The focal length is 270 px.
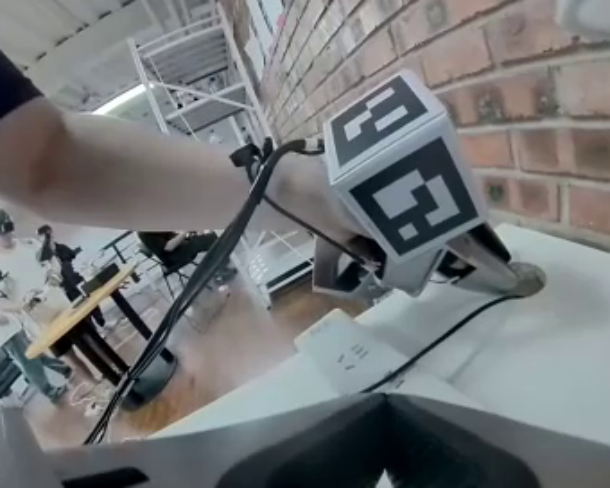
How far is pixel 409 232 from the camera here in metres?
0.131

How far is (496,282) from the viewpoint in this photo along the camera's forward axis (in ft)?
0.583

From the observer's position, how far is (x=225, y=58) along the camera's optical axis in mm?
2042

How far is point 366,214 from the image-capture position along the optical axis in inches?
5.17

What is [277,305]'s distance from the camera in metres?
1.942

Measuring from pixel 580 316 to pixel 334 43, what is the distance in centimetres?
64.0

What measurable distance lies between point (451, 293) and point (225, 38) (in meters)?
2.187

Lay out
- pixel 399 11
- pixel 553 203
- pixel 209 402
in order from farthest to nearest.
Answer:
pixel 209 402, pixel 399 11, pixel 553 203

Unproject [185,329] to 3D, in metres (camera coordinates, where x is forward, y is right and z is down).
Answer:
(2.298, -1.042, 0.705)

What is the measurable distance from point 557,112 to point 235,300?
2.395m

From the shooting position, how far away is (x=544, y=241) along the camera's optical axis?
0.736 feet

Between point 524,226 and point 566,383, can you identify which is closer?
point 566,383

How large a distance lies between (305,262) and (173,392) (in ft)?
4.079

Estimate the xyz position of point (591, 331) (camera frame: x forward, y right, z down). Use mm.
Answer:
(119, 203, 65)

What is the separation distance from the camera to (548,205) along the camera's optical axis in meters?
0.218

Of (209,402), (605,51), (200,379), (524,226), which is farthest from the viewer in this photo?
(200,379)

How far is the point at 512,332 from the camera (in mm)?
164

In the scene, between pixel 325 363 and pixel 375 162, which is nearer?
pixel 375 162

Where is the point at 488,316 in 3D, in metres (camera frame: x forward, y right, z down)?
(0.190, 0.154, 0.064)

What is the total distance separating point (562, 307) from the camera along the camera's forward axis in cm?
15.1

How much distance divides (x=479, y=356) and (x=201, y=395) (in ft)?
5.504

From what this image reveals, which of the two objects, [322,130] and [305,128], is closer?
[322,130]

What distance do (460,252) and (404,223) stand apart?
2.12 inches
